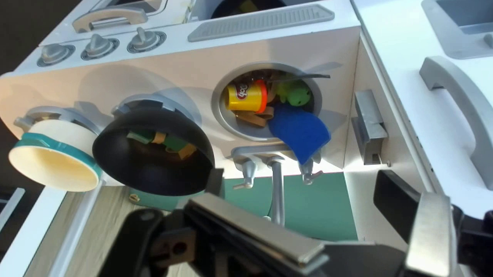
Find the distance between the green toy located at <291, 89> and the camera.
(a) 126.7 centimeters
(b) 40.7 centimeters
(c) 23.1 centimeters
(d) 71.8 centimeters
(b) 40.7 centimeters
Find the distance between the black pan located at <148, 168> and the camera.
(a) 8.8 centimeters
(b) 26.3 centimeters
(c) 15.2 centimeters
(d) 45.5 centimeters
(d) 45.5 centimeters
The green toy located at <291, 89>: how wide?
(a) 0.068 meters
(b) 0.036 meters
(b) 0.036 meters
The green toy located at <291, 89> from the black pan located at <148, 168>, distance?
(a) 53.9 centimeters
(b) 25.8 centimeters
(b) 25.8 centimeters
